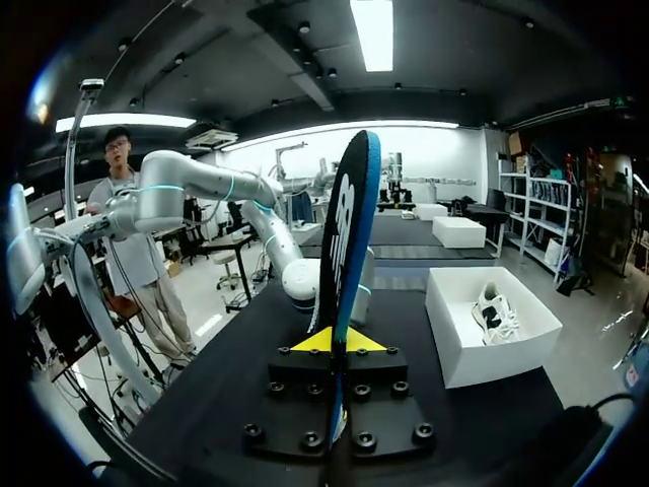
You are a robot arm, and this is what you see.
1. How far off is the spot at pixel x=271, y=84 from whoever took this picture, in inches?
123.4
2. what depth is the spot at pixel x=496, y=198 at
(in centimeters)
330.0
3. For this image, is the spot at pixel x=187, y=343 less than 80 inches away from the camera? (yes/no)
Yes.
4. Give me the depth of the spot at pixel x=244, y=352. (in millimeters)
517
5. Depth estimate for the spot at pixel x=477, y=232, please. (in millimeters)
1200
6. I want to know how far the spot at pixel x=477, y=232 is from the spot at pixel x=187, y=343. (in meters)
2.312
